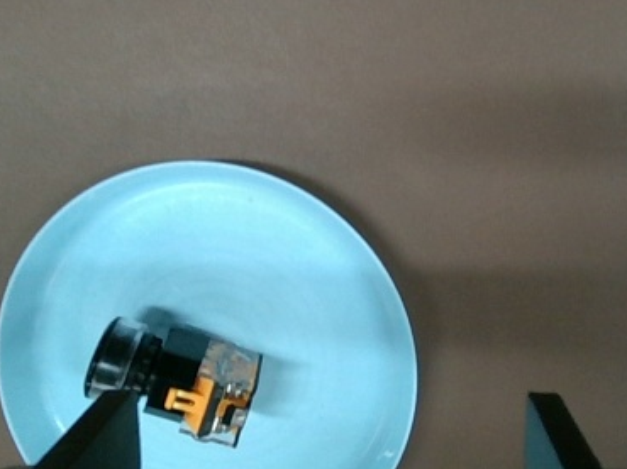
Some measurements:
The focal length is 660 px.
Robot self-check: advance 90 mm in gripper direction; still short of the light blue plate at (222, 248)? yes
I need to point straight at the light blue plate. How much left/right, how much up/down, in millimeters? Reply in plain English. To aim the arm at the light blue plate, jog it 56 mm to the left and 21 mm up.
